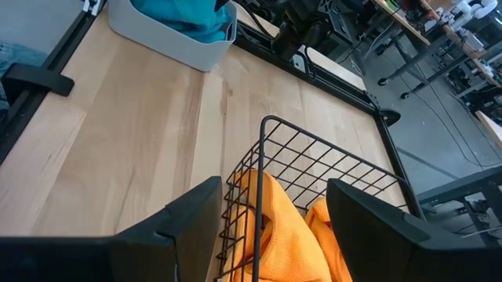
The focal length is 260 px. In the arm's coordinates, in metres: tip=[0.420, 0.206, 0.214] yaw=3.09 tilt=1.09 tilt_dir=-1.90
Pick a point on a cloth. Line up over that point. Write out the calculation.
Cloth: at (318, 220)
Where the gripper would land: (165, 274)
Error right in the picture ~ 0.186 m
Error up in the picture ~ 0.080 m
Picture right, in the arm's axes = (cos(yaw), sin(yaw)) = (cos(3.09), sin(3.09)) = (-0.999, 0.052)
Picture up, in the arm's axes = (-sin(yaw), cos(yaw)) = (-0.052, -0.999)
Move = error right * picture right + error up * picture up = 0.186 * (-0.999, 0.052) + 0.080 * (-0.052, -0.999) = (-0.190, -0.070) m
New position = tip + move = (0.420, 0.206) + (-0.190, -0.070) = (0.230, 0.136) m
Distance to move = sqrt((-0.190)**2 + (-0.070)**2) = 0.202 m
Lined up to begin with (within 0.02 m)? 0.202 >= 0.02, so no
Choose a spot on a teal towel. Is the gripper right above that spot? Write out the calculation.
Teal towel: at (189, 16)
Where the gripper would land: (165, 274)
Error right in the picture ~ -0.055 m (measured in the arm's xy plane; from this camera angle, the point appears right of the landing spot)
Error up in the picture ~ 0.335 m
Picture right, in the arm's axes = (cos(yaw), sin(yaw)) = (cos(3.09), sin(3.09)) = (-0.999, 0.052)
Picture up, in the arm's axes = (-sin(yaw), cos(yaw)) = (-0.052, -0.999)
Move = error right * picture right + error up * picture up = -0.055 * (-0.999, 0.052) + 0.335 * (-0.052, -0.999) = (0.038, -0.338) m
New position = tip + move = (0.420, 0.206) + (0.038, -0.338) = (0.458, -0.132) m
Distance to move = sqrt(0.038**2 + (-0.338)**2) = 0.340 m
Lined up (within 0.02 m)? 0.340 >= 0.02, so no
